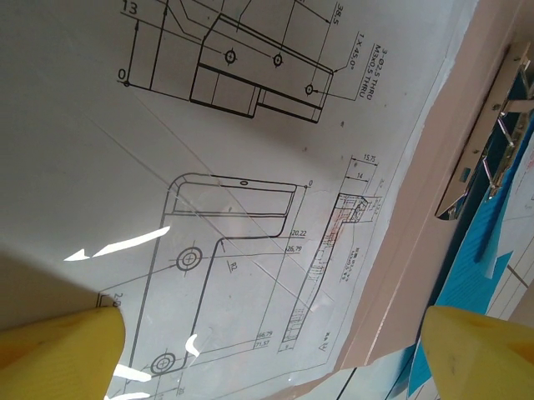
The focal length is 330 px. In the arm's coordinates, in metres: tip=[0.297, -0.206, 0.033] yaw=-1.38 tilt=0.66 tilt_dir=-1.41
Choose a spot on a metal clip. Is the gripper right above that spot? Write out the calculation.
Metal clip: pixel (480, 158)
Where the gripper would land: (226, 278)
Gap right in the picture ≈ 0.151 m
Gap up in the picture ≈ 0.013 m
Picture right, in the arm's axes = (cos(yaw), sin(yaw)) = (cos(-1.38), sin(-1.38)) = (0.190, -0.982)
Picture up, in the arm's axes = (-sin(yaw), cos(yaw)) = (0.982, 0.190)
Move = gap right × picture right + gap up × picture up = 0.151 × (0.190, -0.982) + 0.013 × (0.982, 0.190) = (0.041, -0.146) m
New position = tip + move = (0.297, -0.206) + (0.041, -0.146) = (0.338, -0.352) m
Distance to move = √(0.041² + (-0.146)²) = 0.152 m
Lined up (within 0.02 m)? 0.152 ≥ 0.02, so no
